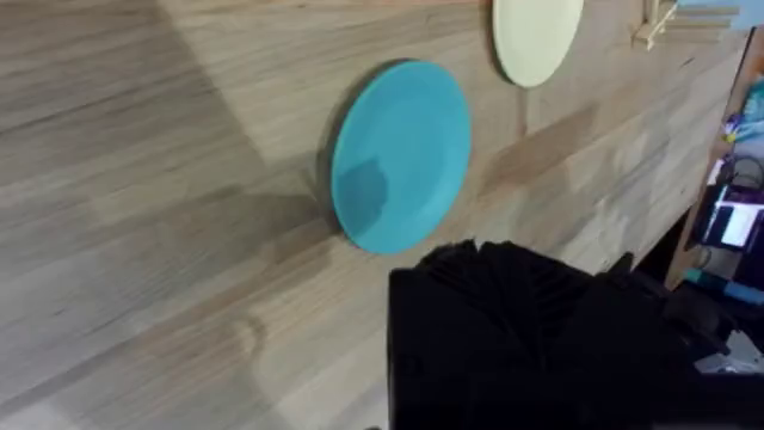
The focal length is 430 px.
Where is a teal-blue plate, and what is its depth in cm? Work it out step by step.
Pixel: (401, 145)
Edges: (369, 251), (432, 63)
Apparent span = √((432 − 369)² + (251 − 63)²) = 198 px
True span ≈ 11.3 cm
Depth = focal length × true span / apparent span = 430 × 11.3 / 198 = 24.5 cm
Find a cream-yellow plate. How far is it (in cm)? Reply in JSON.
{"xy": [534, 23], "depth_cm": 30.5}
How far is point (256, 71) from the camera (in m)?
0.185
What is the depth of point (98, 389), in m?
0.183
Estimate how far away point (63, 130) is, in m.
0.146
